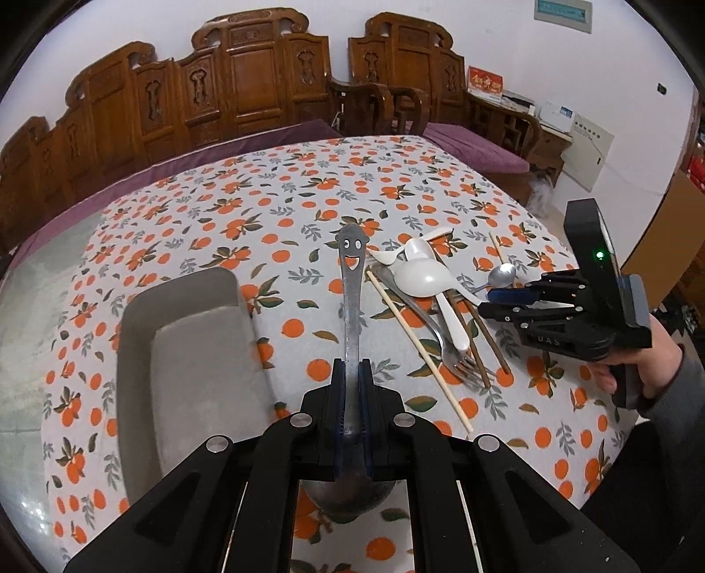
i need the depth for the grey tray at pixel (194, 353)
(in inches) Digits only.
8.7
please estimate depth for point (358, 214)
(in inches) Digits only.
14.6
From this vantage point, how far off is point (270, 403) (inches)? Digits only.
7.9
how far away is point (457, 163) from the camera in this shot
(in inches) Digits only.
21.3
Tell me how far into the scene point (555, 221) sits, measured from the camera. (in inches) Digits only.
54.9
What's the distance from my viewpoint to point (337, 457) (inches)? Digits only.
2.6
